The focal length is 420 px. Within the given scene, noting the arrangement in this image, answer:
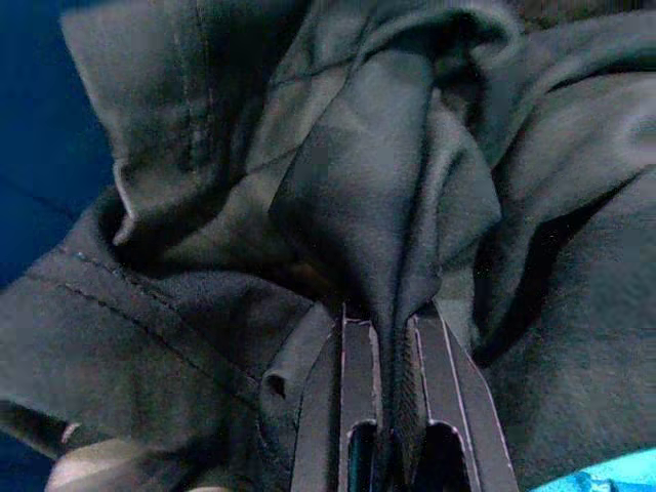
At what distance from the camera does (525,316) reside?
96 mm

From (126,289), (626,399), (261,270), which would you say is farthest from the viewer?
(261,270)

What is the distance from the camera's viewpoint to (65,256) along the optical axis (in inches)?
3.44

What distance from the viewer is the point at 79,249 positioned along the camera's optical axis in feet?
0.293

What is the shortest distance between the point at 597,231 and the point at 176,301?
0.090 m

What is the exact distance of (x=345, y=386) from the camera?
0.067 m

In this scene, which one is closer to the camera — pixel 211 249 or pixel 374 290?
pixel 374 290

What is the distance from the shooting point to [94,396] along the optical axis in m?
0.077

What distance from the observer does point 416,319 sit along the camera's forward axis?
0.080 metres

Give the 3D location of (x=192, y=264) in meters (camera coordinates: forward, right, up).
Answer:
(0.112, -0.037, -0.005)

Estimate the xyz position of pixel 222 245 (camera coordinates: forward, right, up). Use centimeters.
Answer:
(11.3, -2.9, 0.1)

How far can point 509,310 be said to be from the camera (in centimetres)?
10.0

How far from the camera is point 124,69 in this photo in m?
0.079

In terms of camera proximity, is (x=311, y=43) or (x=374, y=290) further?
(x=311, y=43)

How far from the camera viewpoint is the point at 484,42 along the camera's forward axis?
9.4 cm

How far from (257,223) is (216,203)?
0.012 meters

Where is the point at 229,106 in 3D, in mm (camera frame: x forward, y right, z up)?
(101, -25, 34)

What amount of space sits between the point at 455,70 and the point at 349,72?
0.089 ft

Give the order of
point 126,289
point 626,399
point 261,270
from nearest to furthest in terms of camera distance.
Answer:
point 626,399, point 126,289, point 261,270

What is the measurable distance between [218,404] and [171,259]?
3.8 centimetres

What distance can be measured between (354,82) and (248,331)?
0.066m

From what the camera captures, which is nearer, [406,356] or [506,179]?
[406,356]
